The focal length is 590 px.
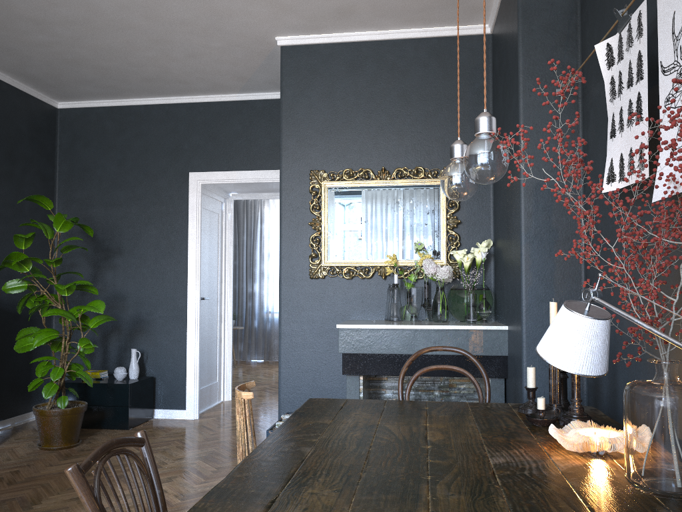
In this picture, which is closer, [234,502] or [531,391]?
[234,502]

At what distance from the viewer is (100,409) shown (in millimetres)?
4999

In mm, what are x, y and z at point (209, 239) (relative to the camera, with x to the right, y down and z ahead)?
(-1330, -267, 5973)

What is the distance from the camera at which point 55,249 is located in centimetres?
448

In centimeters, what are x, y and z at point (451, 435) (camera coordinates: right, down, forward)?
(34, 52, 182)

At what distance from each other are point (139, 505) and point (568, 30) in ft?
11.0

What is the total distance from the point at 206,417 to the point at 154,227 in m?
1.85

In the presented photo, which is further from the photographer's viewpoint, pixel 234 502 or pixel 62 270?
pixel 62 270

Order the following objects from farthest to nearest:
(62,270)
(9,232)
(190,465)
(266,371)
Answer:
(266,371) → (62,270) → (9,232) → (190,465)

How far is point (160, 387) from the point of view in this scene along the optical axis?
5.49 m

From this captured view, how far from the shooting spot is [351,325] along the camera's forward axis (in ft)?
11.5

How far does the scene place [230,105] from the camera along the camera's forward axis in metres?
5.52

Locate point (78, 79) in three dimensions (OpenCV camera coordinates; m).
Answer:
(-2.27, -1.61, 5.10)

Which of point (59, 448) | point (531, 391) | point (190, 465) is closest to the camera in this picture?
point (531, 391)

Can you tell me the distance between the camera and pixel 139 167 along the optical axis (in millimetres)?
5614

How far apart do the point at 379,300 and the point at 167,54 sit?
252 centimetres

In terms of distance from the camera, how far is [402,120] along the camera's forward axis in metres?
4.14

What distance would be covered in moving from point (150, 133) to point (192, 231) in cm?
105

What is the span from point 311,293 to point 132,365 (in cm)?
207

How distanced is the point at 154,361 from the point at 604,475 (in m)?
4.74

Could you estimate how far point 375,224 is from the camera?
411 centimetres

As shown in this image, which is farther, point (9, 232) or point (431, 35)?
point (9, 232)

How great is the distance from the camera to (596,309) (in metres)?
0.97
